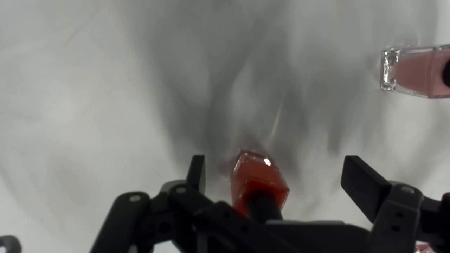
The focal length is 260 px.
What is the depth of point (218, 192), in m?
0.193
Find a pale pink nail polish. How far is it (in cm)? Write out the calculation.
Position in the image: (415, 66)
Opposite edges: (415, 47), (415, 95)
Size in the image = 95 − 47 = 48 px
Actual size ≈ 2.6 cm
Distance = focal length × actual size ÷ size in the image = 260 × 2.6 ÷ 48 = 14.1 cm
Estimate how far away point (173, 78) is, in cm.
16.9
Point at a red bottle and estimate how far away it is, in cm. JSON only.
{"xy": [257, 176], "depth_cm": 14.8}
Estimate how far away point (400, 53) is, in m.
0.154
